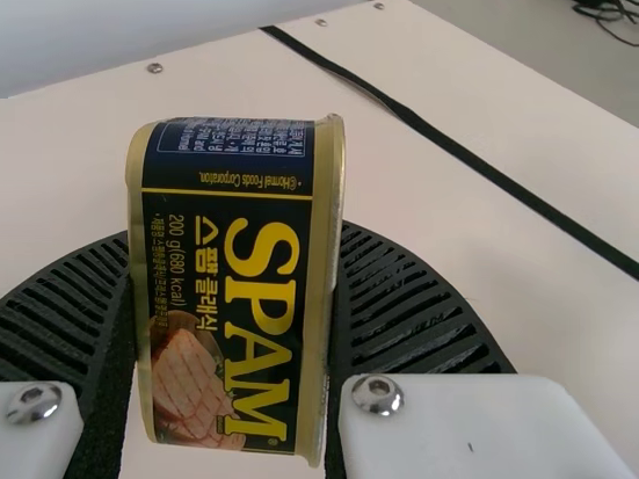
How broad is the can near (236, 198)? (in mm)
Something like 46 millimetres.
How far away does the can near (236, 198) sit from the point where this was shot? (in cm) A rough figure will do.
Approximately 10 centimetres.
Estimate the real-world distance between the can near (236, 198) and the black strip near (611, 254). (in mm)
Roughly 400 millimetres in a straight line.
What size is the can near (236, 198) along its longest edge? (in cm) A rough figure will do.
around 8 centimetres
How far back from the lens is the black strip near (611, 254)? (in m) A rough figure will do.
It's about 0.37 metres away.
